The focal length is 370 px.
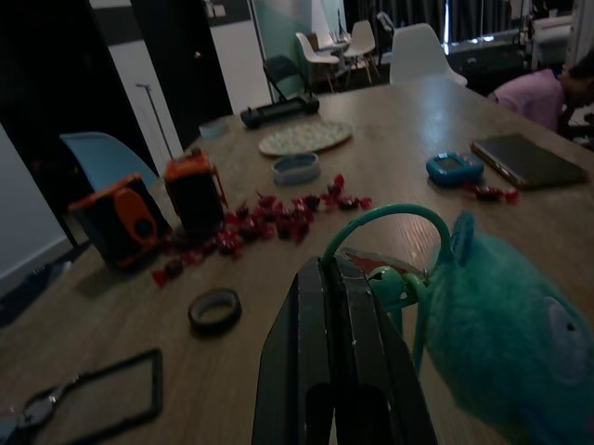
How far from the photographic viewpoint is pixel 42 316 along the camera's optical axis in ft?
1.338

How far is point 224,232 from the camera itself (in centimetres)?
47.7

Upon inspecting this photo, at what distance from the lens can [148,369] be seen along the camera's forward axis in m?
0.302

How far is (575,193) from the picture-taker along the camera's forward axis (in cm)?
39.0

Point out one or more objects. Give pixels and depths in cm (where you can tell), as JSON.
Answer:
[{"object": "small teal charm", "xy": [388, 286], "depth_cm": 10.8}, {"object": "teal ring", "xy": [386, 222]}]

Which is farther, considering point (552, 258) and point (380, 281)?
point (552, 258)

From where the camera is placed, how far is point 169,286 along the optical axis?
0.402 metres

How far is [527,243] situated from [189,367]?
12.63 inches

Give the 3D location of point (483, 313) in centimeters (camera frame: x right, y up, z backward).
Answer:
(5.8, -2.8, -11.4)

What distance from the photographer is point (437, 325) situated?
4.66 inches

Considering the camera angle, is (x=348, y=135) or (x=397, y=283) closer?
(x=397, y=283)

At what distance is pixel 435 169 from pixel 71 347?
1.515ft

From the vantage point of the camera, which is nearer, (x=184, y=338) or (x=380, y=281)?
(x=380, y=281)

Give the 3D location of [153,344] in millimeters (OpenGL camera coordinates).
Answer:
(-132, -108, -328)

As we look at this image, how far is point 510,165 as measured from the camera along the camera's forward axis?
1.521 feet

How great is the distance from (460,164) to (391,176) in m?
0.095

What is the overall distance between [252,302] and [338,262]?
0.262m

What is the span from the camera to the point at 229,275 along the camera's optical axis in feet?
1.299
